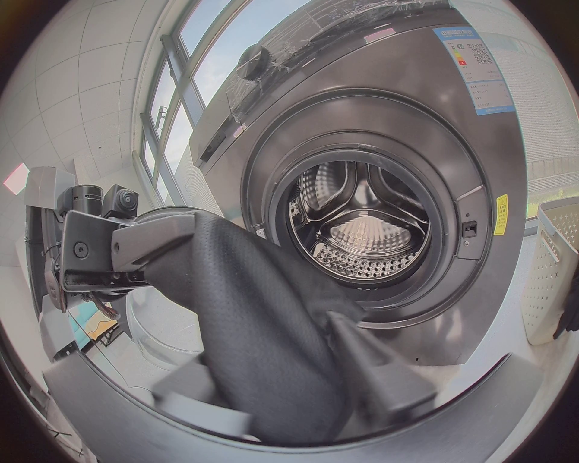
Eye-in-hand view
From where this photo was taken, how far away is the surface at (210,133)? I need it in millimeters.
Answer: 277
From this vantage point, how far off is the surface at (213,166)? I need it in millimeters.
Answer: 332
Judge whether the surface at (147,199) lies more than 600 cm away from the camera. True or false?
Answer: false
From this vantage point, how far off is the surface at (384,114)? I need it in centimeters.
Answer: 13.8
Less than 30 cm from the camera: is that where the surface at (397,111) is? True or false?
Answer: true
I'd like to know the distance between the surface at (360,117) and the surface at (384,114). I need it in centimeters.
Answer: 2.9
